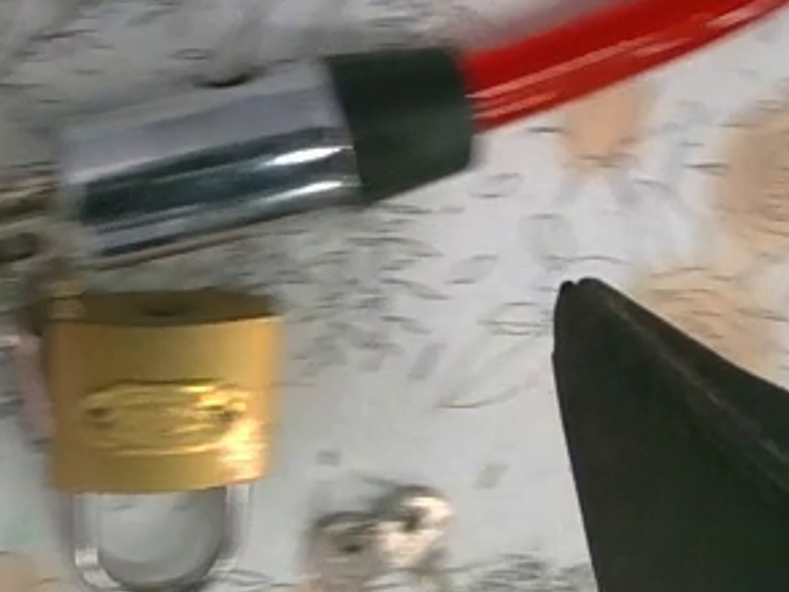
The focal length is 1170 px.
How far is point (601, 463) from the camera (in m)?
0.128
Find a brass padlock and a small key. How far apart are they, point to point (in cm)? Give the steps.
Brass padlock: at (158, 358), depth ≈ 18.3 cm
Small key: at (349, 566), depth ≈ 21.6 cm
Offset across the image ≈ 5.5 cm
Depth offset = 21.6 − 18.3 = 3.3 cm
Distance = √(offset across the image² + depth offset²) = √(5.5² + 3.3²) = 6.4 cm
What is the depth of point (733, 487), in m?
0.089
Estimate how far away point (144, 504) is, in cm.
20.5
